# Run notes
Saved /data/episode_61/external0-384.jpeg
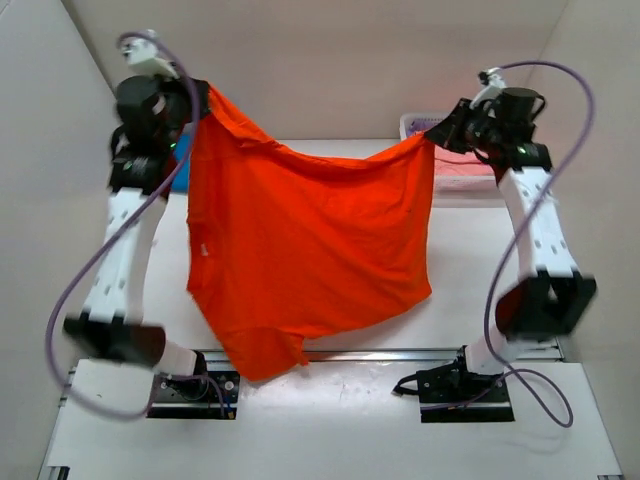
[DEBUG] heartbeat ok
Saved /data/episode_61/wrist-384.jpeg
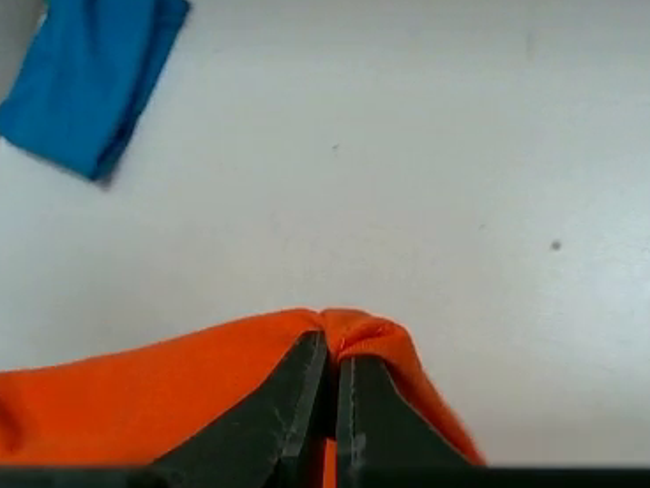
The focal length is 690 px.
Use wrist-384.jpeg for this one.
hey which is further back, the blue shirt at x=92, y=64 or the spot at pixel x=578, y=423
the blue shirt at x=92, y=64
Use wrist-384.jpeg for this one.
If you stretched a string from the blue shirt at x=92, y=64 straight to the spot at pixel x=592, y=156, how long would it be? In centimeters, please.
roughly 54.0 cm
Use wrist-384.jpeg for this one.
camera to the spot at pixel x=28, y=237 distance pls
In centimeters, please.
roughly 79.2 cm
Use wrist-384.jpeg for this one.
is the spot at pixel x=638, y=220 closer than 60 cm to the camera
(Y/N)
Y
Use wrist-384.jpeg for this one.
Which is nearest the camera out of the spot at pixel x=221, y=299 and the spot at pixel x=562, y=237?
the spot at pixel x=562, y=237
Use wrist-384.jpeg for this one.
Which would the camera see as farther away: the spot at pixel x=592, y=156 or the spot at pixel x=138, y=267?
the spot at pixel x=138, y=267
